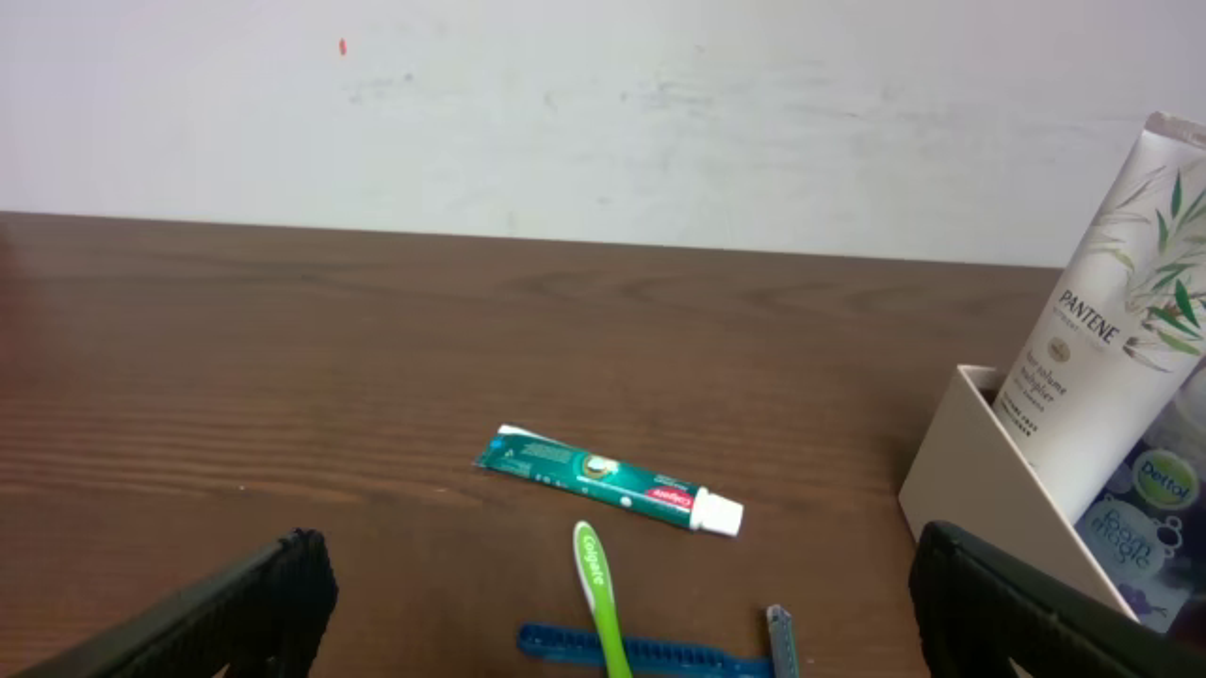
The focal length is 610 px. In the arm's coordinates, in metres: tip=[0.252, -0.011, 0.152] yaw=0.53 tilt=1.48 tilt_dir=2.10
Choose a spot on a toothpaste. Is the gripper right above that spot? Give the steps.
Toothpaste: at (524, 454)
Spot straight below the gripper: below the picture
Gap right in the picture ≈ -0.031 m
Gap up in the picture ≈ 0.190 m
Picture right, in the arm's axes = (cos(yaw), sin(yaw)) = (cos(0.53), sin(0.53)) = (0.863, 0.506)
Picture up, in the arm's axes = (-sin(yaw), cos(yaw)) = (-0.506, 0.863)
Move = gap right × picture right + gap up × picture up = -0.031 × (0.863, 0.506) + 0.190 × (-0.506, 0.863) = (-0.123, 0.148) m
New position = tip + move = (0.252, -0.011) + (-0.123, 0.148) = (0.129, 0.137) m
Length of the move = √((-0.123)² + 0.148²) = 0.192 m
Lined up (within 0.02 m)? 0.192 ≥ 0.02, so no
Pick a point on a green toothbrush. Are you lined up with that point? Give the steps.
Green toothbrush: at (588, 548)
Spot straight below the gripper: below the picture
Gap right in the picture ≈ 0.006 m
Gap up in the picture ≈ 0.124 m
Picture right, in the arm's axes = (cos(yaw), sin(yaw)) = (cos(0.53), sin(0.53)) = (0.863, 0.506)
Picture up, in the arm's axes = (-sin(yaw), cos(yaw)) = (-0.506, 0.863)
Move = gap right × picture right + gap up × picture up = 0.006 × (0.863, 0.506) + 0.124 × (-0.506, 0.863) = (-0.058, 0.110) m
New position = tip + move = (0.252, -0.011) + (-0.058, 0.110) = (0.194, 0.099) m
Length of the move = √((-0.058)² + 0.110²) = 0.124 m
Lined up (within 0.02 m)? 0.124 ≥ 0.02, so no
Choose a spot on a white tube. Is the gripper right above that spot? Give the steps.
White tube: at (1116, 345)
Spot straight below the gripper: below the picture
Gap right in the picture ≈ 0.189 m
Gap up in the picture ≈ 0.126 m
Picture right, in the arm's axes = (cos(yaw), sin(yaw)) = (cos(0.53), sin(0.53)) = (0.863, 0.506)
Picture up, in the arm's axes = (-sin(yaw), cos(yaw)) = (-0.506, 0.863)
Move = gap right × picture right + gap up × picture up = 0.189 × (0.863, 0.506) + 0.126 × (-0.506, 0.863) = (0.099, 0.204) m
New position = tip + move = (0.252, -0.011) + (0.099, 0.204) = (0.351, 0.193) m
Length of the move = √(0.099² + 0.204²) = 0.227 m
Lined up (within 0.02 m)? 0.227 ≥ 0.02, so no
